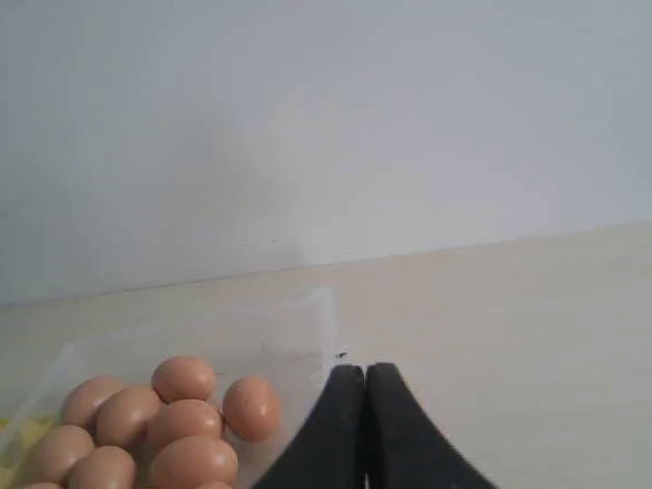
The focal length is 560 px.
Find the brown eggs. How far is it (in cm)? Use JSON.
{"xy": [167, 437], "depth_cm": 40.4}
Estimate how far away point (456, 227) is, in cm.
70.5
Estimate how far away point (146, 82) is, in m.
0.610
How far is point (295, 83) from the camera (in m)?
0.612
